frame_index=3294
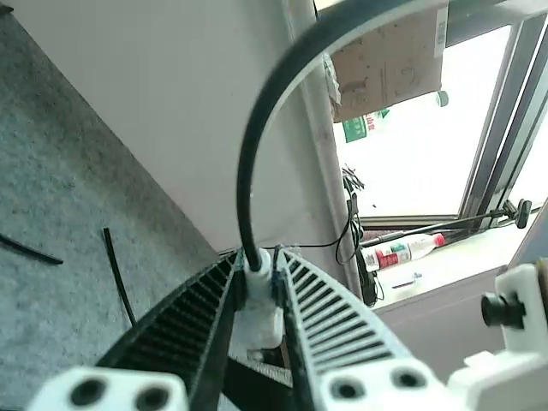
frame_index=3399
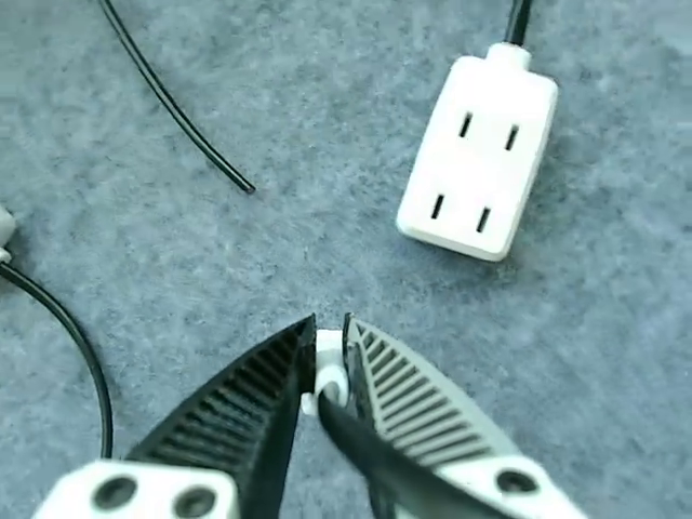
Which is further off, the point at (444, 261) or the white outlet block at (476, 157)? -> point at (444, 261)
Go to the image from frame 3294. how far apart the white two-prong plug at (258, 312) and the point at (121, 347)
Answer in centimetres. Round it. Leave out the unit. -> 6
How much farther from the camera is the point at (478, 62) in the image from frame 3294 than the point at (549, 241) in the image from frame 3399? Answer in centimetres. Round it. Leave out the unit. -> 72
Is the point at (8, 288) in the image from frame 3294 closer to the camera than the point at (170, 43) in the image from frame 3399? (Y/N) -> N.
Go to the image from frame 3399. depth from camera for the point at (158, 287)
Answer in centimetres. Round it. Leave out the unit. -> 17
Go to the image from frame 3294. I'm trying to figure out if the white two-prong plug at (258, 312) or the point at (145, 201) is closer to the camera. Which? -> white two-prong plug at (258, 312)
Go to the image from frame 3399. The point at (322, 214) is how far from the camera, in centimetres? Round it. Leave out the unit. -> 15
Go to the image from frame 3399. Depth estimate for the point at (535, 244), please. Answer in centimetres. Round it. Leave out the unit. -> 14
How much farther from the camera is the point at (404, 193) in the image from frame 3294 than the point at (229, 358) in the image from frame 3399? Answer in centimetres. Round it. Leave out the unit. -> 102
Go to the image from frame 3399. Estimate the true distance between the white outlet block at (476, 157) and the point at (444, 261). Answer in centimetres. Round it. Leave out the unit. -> 3
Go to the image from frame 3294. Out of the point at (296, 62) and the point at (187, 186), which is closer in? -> point at (296, 62)
